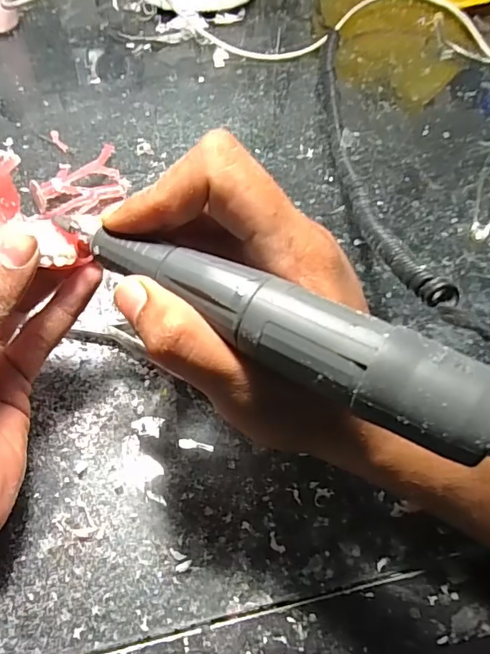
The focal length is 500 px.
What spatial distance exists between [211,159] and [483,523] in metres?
0.170

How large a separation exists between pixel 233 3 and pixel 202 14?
1.11 inches

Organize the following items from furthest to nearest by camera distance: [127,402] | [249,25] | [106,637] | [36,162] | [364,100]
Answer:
1. [249,25]
2. [364,100]
3. [36,162]
4. [127,402]
5. [106,637]

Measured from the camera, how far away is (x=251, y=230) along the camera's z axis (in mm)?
165

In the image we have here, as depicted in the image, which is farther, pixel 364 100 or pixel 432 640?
pixel 364 100

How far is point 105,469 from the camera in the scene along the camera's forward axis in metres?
0.246

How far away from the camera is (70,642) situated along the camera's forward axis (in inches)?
7.82

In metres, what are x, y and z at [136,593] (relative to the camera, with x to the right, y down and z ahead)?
(-0.050, 0.124, 0.214)

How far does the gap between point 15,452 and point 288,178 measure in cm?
27.1

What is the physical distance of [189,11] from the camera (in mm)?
472

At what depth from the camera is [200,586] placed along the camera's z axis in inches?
8.65

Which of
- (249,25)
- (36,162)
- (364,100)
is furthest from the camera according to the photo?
(249,25)

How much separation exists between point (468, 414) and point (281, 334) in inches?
2.05

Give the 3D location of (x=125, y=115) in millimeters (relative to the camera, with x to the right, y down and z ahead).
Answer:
(-98, -163, 409)

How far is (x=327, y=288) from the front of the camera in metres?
0.170

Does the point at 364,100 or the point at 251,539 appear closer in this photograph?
the point at 251,539

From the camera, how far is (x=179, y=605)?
214 mm

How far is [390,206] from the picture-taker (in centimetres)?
37.5

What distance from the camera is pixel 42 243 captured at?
7.66 inches

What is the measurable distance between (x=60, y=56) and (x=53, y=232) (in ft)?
1.065

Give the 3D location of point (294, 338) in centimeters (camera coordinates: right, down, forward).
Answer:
(1.3, 0.5, 14.8)
